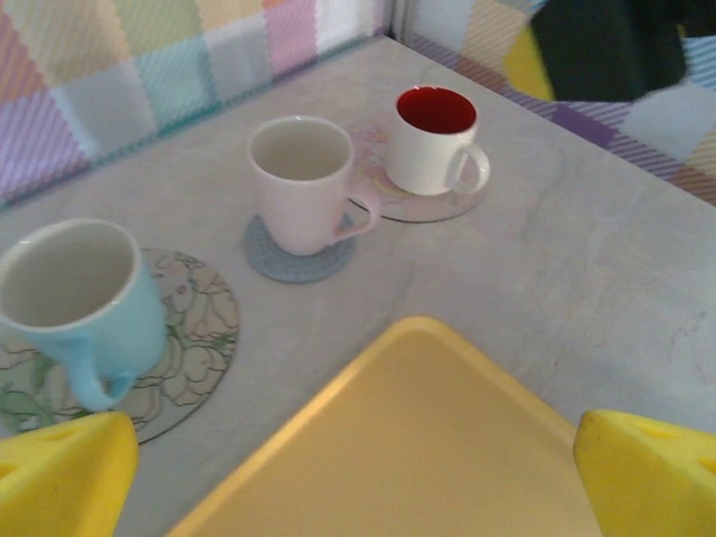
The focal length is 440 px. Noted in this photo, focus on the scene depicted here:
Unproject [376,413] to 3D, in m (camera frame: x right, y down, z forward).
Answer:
(0.018, 0.106, 0.323)

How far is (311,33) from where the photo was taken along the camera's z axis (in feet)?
2.014

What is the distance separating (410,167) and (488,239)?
0.106 meters

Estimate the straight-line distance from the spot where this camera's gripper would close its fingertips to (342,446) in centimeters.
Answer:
23.3

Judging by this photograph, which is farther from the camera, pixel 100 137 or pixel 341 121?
pixel 341 121

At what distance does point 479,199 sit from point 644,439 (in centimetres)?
41.5

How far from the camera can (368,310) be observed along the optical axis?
379 millimetres

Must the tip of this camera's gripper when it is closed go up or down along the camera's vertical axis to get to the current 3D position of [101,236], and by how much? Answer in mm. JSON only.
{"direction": "up", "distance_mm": 57}

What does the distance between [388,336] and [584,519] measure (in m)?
0.181

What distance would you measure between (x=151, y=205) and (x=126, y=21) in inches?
7.21

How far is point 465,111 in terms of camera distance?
43.9cm

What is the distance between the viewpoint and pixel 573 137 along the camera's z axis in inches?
21.58

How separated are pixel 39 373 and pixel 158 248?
137mm

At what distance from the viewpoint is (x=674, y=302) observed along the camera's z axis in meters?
0.403

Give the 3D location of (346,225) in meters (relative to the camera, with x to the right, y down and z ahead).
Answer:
(-0.005, -0.043, 0.429)

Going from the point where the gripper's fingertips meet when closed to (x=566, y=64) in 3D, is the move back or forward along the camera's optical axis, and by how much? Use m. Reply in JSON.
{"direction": "forward", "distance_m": 0.088}

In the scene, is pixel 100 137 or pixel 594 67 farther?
pixel 100 137

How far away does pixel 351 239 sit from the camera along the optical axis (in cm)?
41.9

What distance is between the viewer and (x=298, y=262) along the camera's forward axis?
1.310ft

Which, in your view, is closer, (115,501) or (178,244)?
(115,501)

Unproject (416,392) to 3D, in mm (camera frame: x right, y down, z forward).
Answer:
(50, 93, 335)

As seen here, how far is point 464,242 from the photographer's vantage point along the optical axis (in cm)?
43.3

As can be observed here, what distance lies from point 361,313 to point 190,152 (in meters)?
0.277

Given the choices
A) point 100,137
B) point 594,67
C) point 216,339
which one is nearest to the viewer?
point 594,67

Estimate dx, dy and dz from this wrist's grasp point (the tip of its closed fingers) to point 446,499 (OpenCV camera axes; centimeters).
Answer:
(6.3, 11.8, 19.9)

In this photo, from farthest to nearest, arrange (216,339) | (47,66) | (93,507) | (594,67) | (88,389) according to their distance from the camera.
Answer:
(47,66) > (216,339) > (88,389) > (594,67) > (93,507)

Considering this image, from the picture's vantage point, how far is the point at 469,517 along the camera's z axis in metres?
0.286
